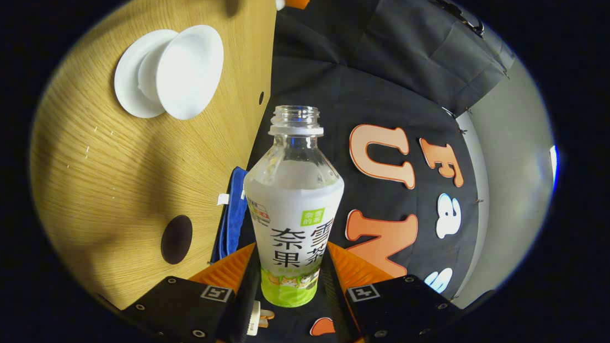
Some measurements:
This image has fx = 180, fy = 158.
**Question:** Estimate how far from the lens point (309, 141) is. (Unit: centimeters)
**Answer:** 8.3

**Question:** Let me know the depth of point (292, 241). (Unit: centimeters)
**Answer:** 8.3

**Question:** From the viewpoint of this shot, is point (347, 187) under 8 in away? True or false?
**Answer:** false

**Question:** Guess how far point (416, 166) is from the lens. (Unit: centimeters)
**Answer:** 54.9

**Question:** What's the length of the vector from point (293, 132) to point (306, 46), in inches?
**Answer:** 33.1

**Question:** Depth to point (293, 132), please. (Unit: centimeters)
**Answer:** 7.7

